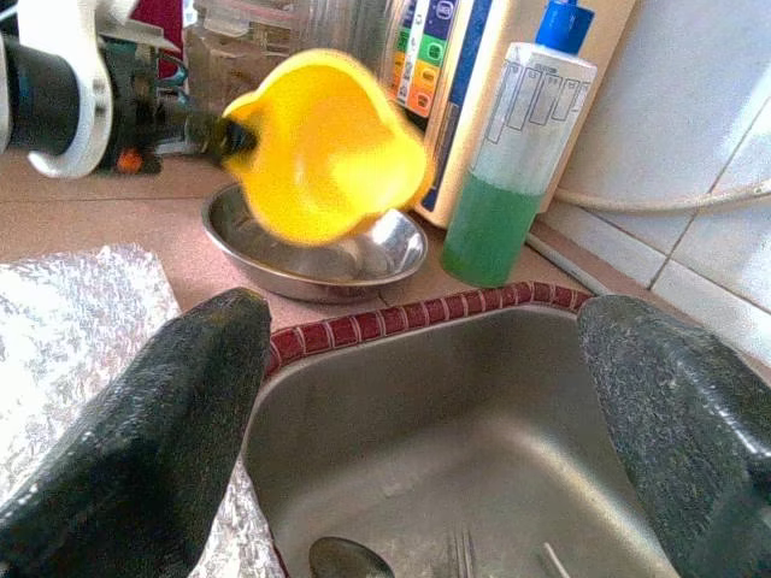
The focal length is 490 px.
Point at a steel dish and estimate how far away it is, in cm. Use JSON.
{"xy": [316, 259], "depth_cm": 37.0}
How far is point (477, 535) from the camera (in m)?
0.37
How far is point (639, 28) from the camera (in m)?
0.43
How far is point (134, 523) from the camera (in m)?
0.06
